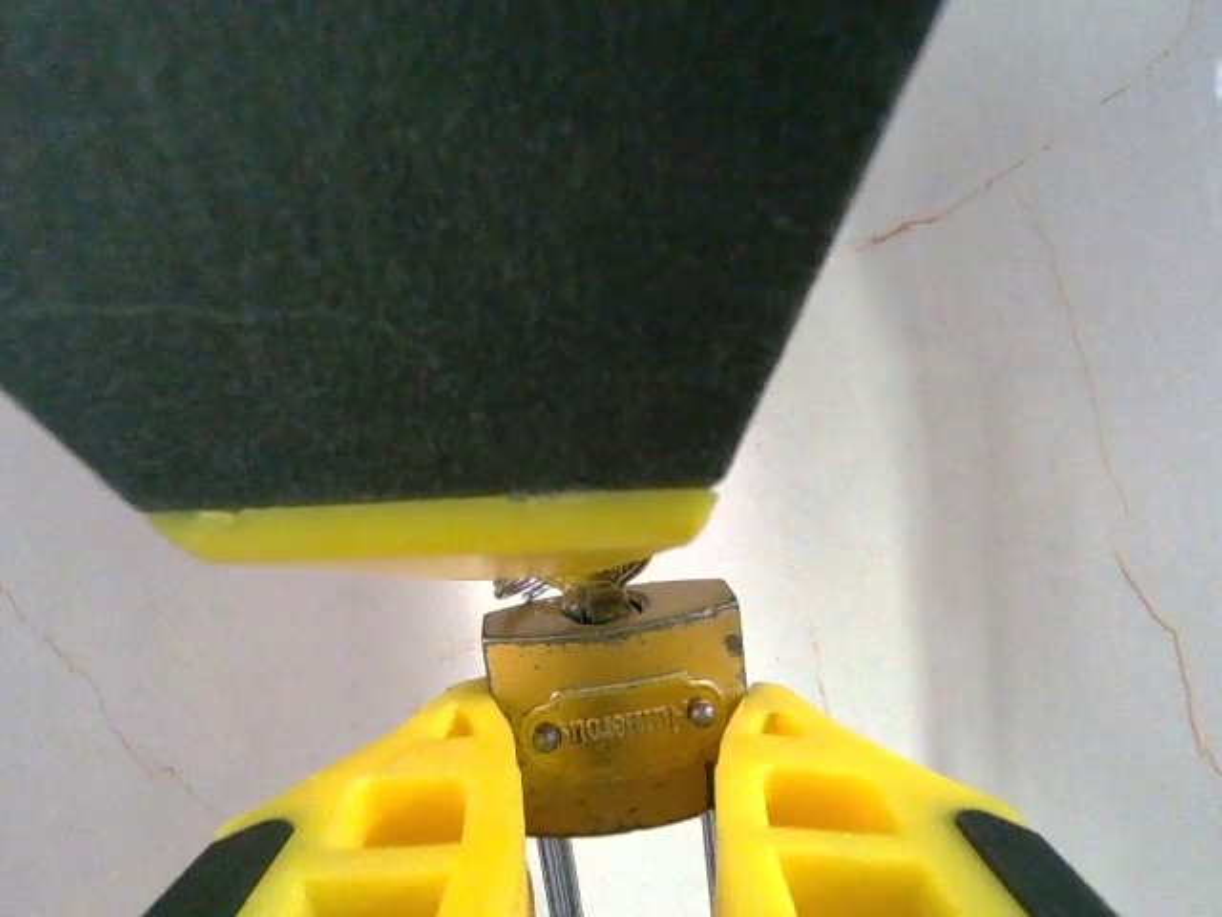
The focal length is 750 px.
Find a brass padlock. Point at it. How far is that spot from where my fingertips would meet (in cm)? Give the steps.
Where the fingertips would meet: at (624, 737), depth ~ 9.4 cm
Brass padlock: at (617, 705), depth ~ 8.2 cm
Ahead = object depth - fingertip depth = 8.2 - 9.4 = -1.2 cm
Right of the fingertips ~ -0.1 cm
Down from the fingertips ~ -0.8 cm
Distance = sqrt(ahead**2 + right**2 + down**2) = sqrt((-1.2)**2 + (-0.1)**2 + (-0.8)**2) = 1.4 cm
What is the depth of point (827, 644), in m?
0.16
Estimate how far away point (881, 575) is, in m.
0.16
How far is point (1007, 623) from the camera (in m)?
0.15
